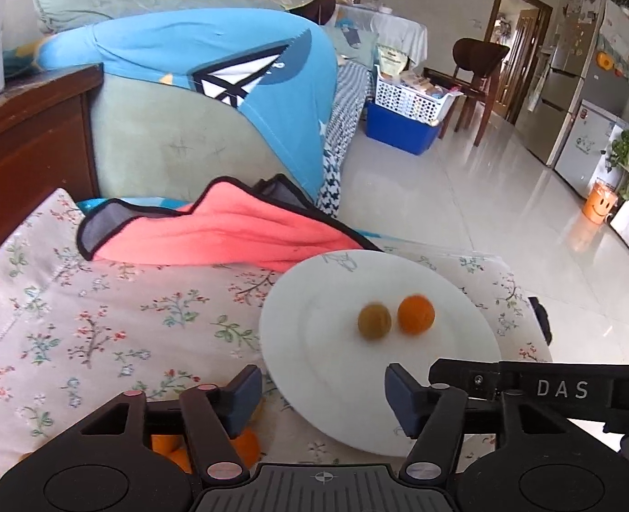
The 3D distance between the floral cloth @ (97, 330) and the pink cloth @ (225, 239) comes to 0.144 m.
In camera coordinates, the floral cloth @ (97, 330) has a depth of 0.229 m.
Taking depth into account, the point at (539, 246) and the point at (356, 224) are 0.811 m apart.
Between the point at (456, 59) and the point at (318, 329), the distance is 2.914 m.
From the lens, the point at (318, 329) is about 0.262 m away.
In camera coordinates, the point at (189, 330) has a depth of 0.249 m.
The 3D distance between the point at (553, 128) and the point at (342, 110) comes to 2.517 m.
